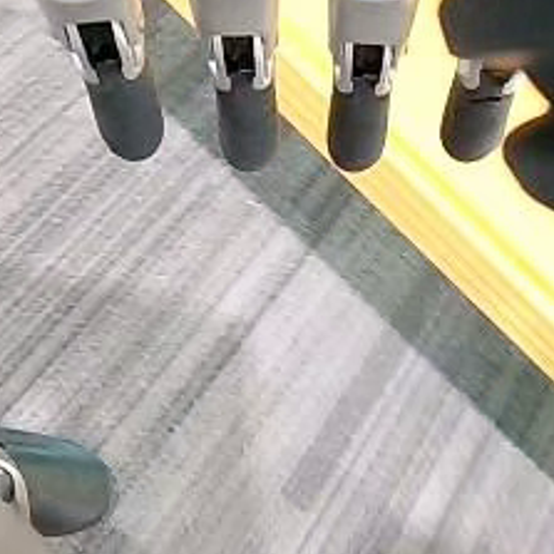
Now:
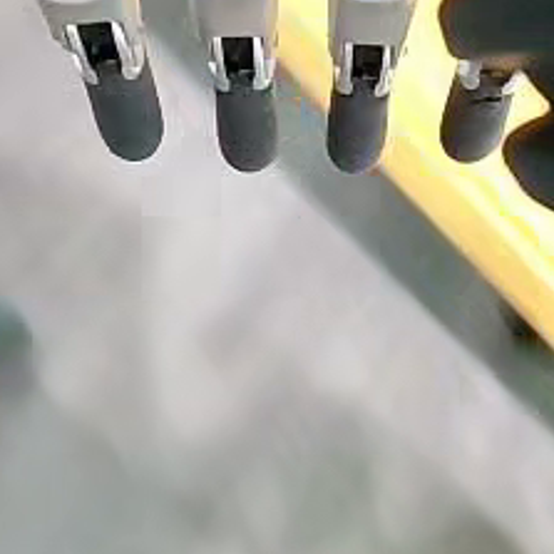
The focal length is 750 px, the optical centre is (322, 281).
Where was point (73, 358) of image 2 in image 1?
[160, 507]
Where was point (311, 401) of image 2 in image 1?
out of view
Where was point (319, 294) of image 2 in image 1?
[413, 439]
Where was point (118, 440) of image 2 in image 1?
out of view
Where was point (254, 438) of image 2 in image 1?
out of view
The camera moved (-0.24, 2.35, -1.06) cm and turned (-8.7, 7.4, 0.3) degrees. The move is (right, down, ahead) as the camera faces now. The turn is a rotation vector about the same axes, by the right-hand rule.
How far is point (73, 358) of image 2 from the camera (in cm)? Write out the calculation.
Same point in image 1: (160, 507)
Lens distortion: small
Without the rotation = (160, 507) rotated by (8.7, -7.4, -0.3) degrees = (63, 394)
Parallax in y = 394 - 358 = 36 px
Pixels from centre = 394 - 281 = 113 px
Depth = (focal length * move down - pixels from centre * move ahead) / parallax = (750 * 2.35 - 113 * (-1.06)) / 36 = (1762.5 - (-119.78)) / 36 = 1882.28 / 36 = 52.3 cm
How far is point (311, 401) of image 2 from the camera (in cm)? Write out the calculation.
Same point in image 1: out of view, so can't triangulate
Estimated depth ~ 62.4 cm
